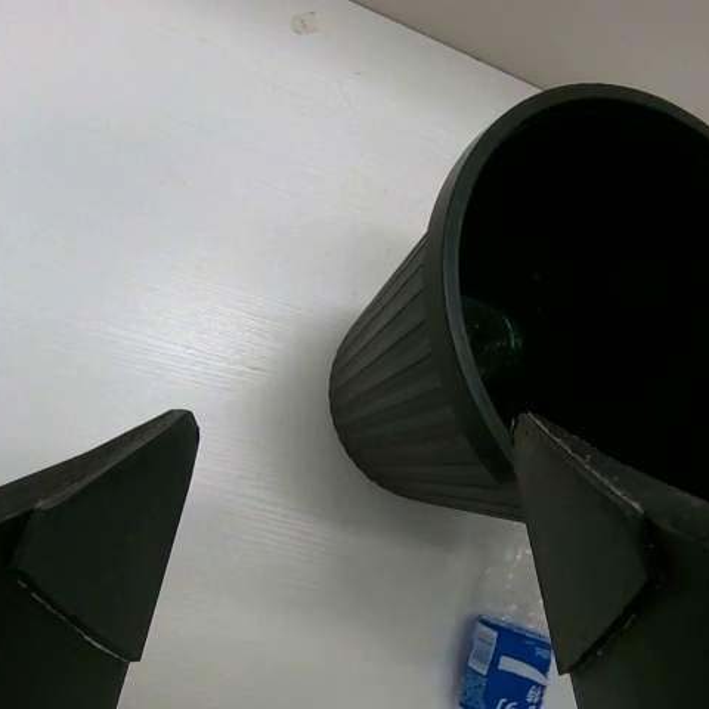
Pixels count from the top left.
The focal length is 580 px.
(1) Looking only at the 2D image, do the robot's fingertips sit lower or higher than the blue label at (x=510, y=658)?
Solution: higher
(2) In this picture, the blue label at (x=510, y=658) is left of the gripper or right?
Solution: right
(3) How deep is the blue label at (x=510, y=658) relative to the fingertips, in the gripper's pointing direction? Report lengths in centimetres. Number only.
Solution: 2.1
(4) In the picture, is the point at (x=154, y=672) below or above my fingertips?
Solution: below
